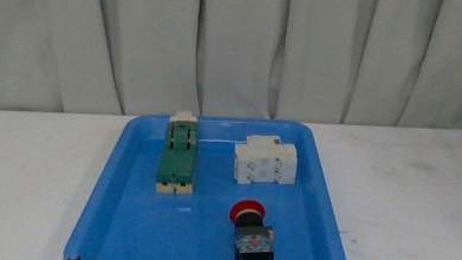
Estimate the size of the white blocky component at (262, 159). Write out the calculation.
Real span ≈ 7.8 cm
Opposite edges: (234, 159), (297, 159)
Apparent span = 297 - 234 = 63 px
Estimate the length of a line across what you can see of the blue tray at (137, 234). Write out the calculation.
Real span ≈ 25.8 cm
Opposite edges: (90, 196), (331, 207)
Apparent span = sqrt((331 - 90)^2 + (207 - 196)^2) = 241 px
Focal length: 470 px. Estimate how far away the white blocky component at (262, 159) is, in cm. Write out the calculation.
Depth = focal length * real span / apparent span = 470 * 7.8 / 63 = 58.2 cm
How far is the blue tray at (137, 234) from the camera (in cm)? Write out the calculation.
Depth = focal length * real span / apparent span = 470 * 25.8 / 241 = 50.3 cm
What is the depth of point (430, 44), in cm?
64.7
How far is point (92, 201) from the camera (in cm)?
49.4
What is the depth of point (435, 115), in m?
0.72
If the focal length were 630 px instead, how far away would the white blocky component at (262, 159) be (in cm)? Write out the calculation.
Depth = focal length * real span / apparent span = 630 * 7.8 / 63 = 78.0 cm
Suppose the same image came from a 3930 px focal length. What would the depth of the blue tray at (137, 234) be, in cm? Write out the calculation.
Depth = focal length * real span / apparent span = 3930 * 25.8 / 241 = 420.7 cm
